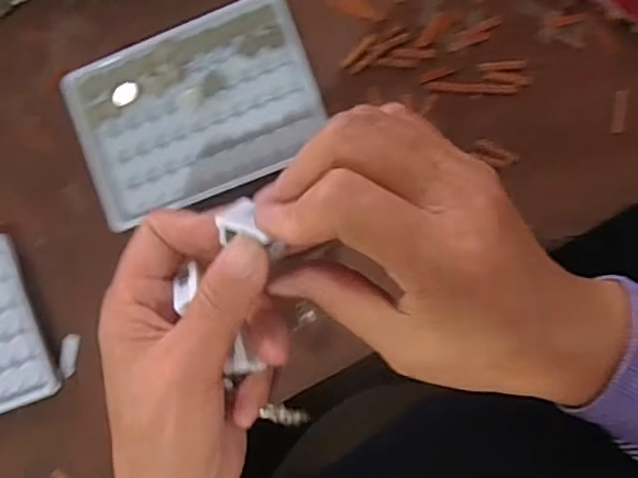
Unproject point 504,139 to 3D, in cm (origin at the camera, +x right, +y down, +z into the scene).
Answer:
(9.7, -5.2, 33.1)

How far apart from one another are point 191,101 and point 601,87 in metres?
0.22

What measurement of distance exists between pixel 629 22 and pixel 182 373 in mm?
278

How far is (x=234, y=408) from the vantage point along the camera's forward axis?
0.27 m

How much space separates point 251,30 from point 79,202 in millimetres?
140

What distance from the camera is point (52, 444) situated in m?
0.37

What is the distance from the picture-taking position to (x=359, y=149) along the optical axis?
0.21 m

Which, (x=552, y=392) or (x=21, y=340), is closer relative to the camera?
(x=552, y=392)

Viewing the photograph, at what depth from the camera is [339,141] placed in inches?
8.49

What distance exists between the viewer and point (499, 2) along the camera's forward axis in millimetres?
332

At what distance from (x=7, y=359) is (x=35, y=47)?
182 millimetres

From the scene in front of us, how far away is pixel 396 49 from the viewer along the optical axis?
0.34m

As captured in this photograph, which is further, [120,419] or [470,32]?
[470,32]

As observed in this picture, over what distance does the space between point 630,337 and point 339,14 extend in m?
0.22

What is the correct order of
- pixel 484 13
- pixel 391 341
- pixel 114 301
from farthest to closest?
pixel 484 13 > pixel 114 301 > pixel 391 341

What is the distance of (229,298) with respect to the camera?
245 millimetres

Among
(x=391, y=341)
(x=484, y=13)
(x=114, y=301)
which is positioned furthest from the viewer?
(x=484, y=13)

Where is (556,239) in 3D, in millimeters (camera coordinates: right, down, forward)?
(125, 0, 333)

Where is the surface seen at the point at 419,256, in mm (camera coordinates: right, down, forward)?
(32, 6, 201)

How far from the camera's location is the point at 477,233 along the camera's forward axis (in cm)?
20.6

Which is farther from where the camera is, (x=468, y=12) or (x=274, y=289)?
(x=468, y=12)

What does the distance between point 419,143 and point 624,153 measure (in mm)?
154

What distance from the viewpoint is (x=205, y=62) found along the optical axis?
348 mm
